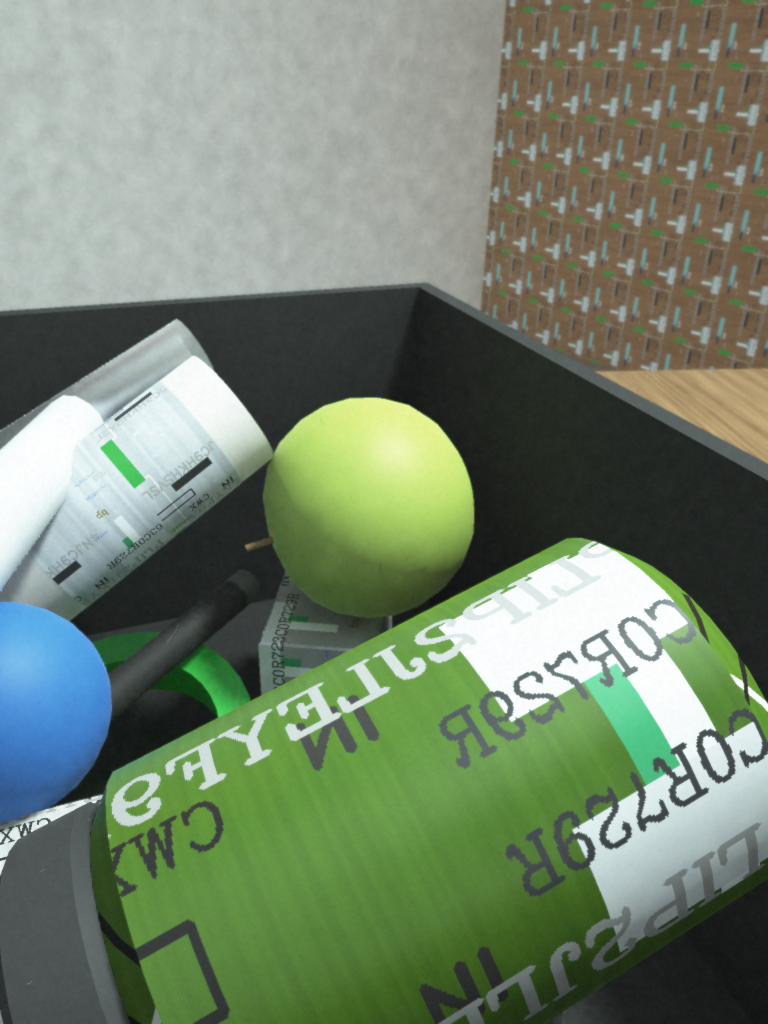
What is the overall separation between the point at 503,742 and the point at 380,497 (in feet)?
0.50

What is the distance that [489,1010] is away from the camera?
11.5 centimetres

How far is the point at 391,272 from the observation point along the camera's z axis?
319.0cm

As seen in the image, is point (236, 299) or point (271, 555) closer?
point (236, 299)

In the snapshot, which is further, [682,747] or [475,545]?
[475,545]

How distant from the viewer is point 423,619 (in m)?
0.14

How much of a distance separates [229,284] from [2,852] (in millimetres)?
2735

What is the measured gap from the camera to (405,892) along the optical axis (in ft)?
0.36

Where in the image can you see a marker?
(180, 640)

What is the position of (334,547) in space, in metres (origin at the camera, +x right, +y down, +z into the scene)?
(-0.016, 0.012, 0.270)

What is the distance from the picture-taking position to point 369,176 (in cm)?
295.2

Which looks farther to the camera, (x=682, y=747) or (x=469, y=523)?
(x=469, y=523)

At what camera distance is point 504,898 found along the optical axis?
11.3cm

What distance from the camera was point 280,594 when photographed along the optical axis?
1.075 feet

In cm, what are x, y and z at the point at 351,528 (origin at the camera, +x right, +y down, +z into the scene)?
(-1.1, 0.5, 26.7)

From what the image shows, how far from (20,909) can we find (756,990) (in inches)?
9.17

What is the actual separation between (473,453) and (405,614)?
0.367ft

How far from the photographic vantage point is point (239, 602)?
331 mm
